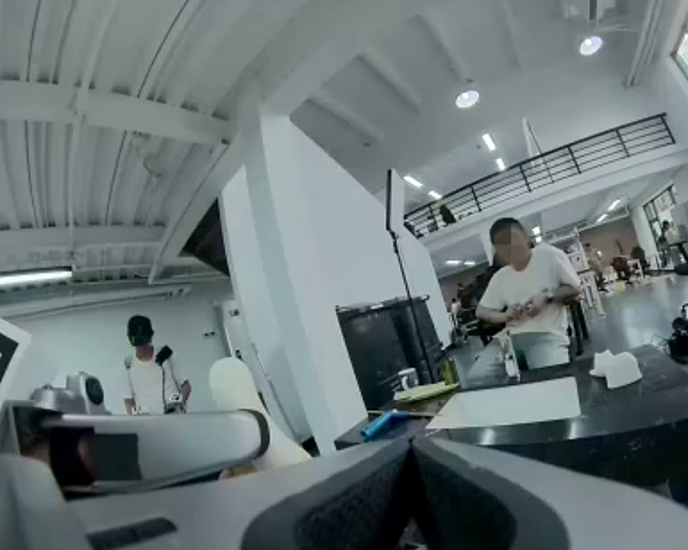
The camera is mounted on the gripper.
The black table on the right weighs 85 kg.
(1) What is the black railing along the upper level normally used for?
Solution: It keeps people from falling off the edge.
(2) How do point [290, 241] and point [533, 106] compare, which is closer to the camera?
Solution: Point [290, 241], it seems.
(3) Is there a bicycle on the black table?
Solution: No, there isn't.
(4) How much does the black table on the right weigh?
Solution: 85 kg
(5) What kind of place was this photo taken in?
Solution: A large indoor workspace
